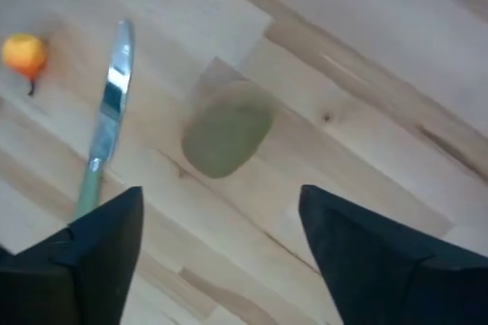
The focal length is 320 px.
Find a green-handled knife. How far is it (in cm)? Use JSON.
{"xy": [110, 112], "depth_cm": 25.8}
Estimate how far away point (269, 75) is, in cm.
22.8
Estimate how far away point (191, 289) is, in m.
0.286
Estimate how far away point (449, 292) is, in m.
0.052
